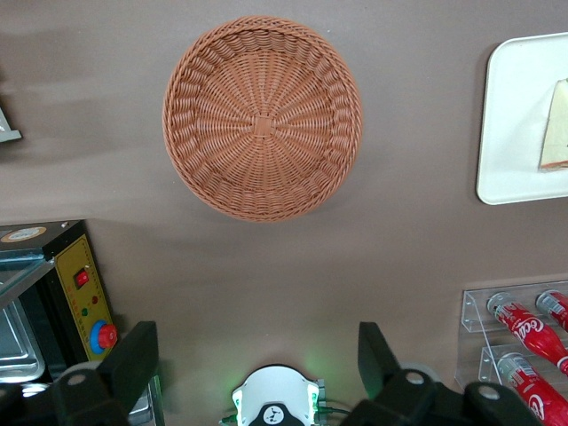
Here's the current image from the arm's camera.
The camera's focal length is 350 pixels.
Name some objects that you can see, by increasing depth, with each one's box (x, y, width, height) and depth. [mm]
red soda bottle: [497, 353, 71, 73]; 532 mm
white rectangular tray: [477, 33, 91, 172]; 540 mm
round wicker basket: [162, 16, 200, 206]; 542 mm
red soda bottle: [487, 292, 81, 83]; 568 mm
clear acrylic bottle rack: [455, 281, 113, 117]; 727 mm

